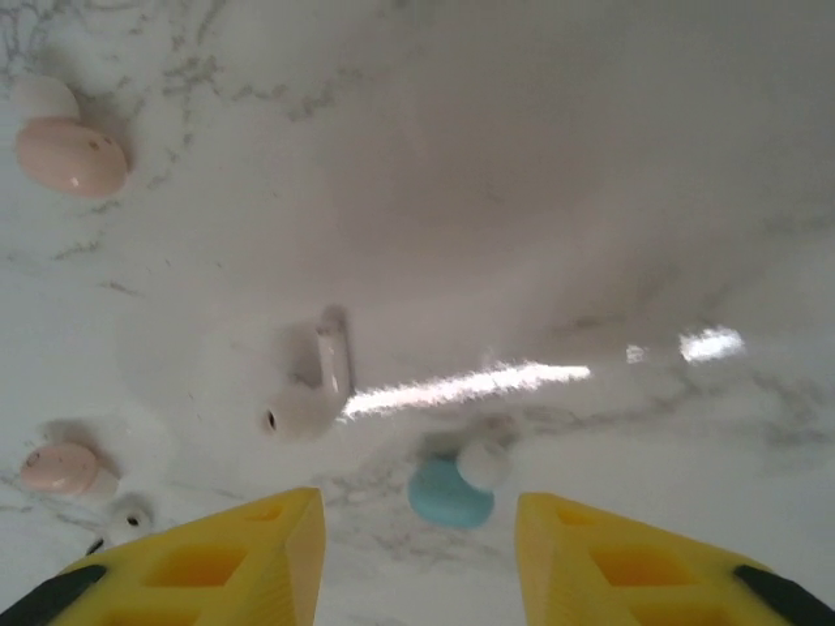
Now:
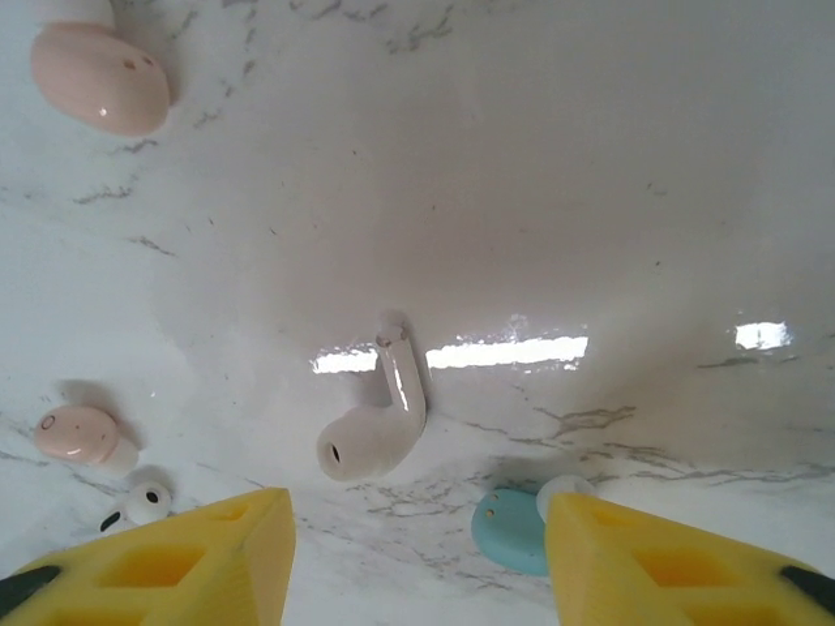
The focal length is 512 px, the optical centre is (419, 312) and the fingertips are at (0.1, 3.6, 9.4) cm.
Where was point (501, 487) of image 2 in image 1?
[429, 459]
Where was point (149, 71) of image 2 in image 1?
[109, 148]
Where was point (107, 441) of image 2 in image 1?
[88, 470]
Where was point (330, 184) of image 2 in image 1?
[260, 221]
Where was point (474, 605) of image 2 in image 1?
[429, 581]
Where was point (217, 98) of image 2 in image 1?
[164, 164]
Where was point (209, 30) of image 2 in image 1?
[154, 114]
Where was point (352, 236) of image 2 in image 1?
[283, 257]
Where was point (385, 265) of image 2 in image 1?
[313, 274]
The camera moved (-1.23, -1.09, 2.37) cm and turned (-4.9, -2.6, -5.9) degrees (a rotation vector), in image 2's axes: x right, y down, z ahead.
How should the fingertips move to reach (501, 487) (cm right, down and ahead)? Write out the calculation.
Match in image 1: (429, 459)
Lens distortion: small
Without the rotation = (429, 459) rotated by (4.9, 2.6, 5.9) degrees = (439, 414)
Parallax in y = 414 - 487 = -73 px
Pixels from centre = 414 - 312 = 102 px
Depth = (focal length * move down - pixels from centre * move ahead) / parallax = (512 * (-1.09) - 102 * 2.37) / (-73) = (-558.08 - 241.74) / (-73) = -799.82 / (-73) = 11.0 cm
Right of the camera = (x - centre x) * depth / focal length = (501 - 419) * 11.0 / 512 = 1.8 cm
Down from the camera = (y - centre y) * depth / focal length = (487 - 312) * 11.0 / 512 = 3.8 cm
From the fingertips = (right, down, depth) - fingertips = (1.8, 3.8, 11.0) - (0.1, 3.6, 9.4) = (1.7, 0.2, 1.6) cm
Is that point where the fingertips would close? maybe
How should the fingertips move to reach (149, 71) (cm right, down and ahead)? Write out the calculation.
Match in image 1: (109, 148)
Lens distortion: small
Without the rotation = (109, 148) rotated by (4.9, 2.6, 5.9) degrees = (151, 73)
Parallax in x = 151 - 149 = 2 px, too small to triangulate
Depth by eye ~ 8.3 cm
Right of the camera = (x - centre x) * depth / focal length = (149 - 419) * 8.3 / 512 = -4.4 cm
Down from the camera = (y - centre y) * depth / focal length = (71 - 312) * 8.3 / 512 = -3.9 cm
From the fingertips = (right, down, depth) - fingertips = (-4.4, -3.9, 8.3) - (0.1, 3.6, 9.4) = (-4.5, -7.5, -1.1) cm
Is that point where the fingertips would close? no
